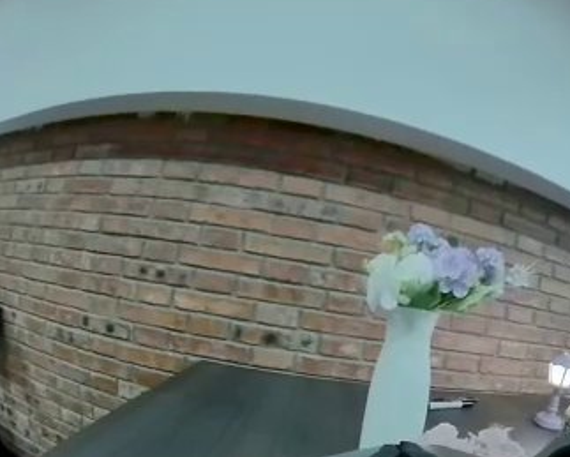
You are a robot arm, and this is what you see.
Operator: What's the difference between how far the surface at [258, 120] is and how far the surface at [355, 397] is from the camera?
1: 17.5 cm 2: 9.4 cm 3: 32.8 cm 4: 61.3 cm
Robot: 3
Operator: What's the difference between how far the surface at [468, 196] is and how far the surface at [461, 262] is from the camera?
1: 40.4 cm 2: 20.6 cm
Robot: 1
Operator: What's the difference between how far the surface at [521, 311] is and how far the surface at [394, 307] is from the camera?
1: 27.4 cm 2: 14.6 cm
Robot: 1
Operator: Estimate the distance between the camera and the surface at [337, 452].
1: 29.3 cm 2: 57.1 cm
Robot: 1
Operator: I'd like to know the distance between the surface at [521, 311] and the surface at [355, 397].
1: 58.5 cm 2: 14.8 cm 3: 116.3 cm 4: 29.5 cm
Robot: 1
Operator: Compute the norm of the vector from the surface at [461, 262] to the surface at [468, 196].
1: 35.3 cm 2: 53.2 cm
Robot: 2
